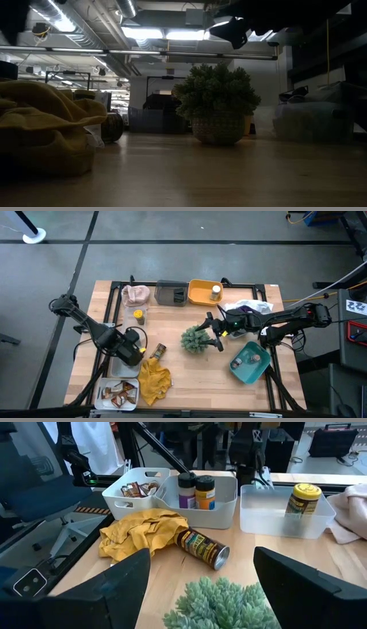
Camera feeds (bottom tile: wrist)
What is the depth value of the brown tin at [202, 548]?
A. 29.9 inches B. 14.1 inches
B
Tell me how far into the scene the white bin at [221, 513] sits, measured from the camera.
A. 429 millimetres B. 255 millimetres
A
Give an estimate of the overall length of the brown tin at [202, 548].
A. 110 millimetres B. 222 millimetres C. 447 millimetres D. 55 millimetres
A
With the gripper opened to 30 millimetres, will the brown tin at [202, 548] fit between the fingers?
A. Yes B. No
B
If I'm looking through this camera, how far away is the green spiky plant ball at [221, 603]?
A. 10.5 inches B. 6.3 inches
B
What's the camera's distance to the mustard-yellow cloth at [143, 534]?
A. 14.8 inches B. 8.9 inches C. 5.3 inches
A
